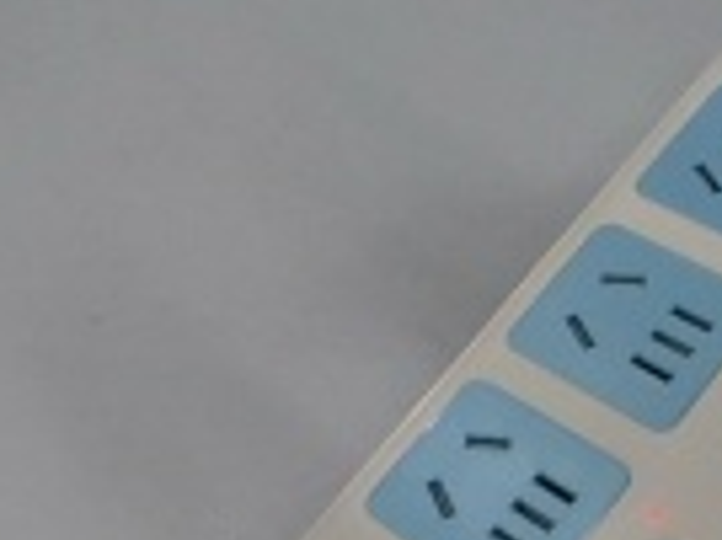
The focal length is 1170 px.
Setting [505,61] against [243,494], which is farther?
[505,61]

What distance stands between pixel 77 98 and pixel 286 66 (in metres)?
0.058

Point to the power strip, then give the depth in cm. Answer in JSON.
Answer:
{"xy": [671, 462], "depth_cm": 21.0}

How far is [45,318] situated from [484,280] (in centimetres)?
10.4

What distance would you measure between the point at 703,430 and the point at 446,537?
0.156 feet

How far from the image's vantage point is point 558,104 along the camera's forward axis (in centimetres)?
29.4

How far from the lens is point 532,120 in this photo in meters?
0.292

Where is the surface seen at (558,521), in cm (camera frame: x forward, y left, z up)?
(20.6, -3.3, -4.3)

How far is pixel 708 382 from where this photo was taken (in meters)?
0.218

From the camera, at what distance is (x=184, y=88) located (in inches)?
12.36

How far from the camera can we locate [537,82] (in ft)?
0.978

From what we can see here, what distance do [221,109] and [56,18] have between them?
67 mm

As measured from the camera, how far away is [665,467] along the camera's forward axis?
210mm

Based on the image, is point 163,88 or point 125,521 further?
point 163,88

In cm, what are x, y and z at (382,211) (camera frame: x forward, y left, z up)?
(28.3, -0.4, 1.3)

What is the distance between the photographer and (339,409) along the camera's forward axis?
0.833 ft

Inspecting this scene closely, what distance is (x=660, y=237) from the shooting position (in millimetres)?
236

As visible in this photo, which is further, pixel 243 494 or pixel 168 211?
pixel 168 211
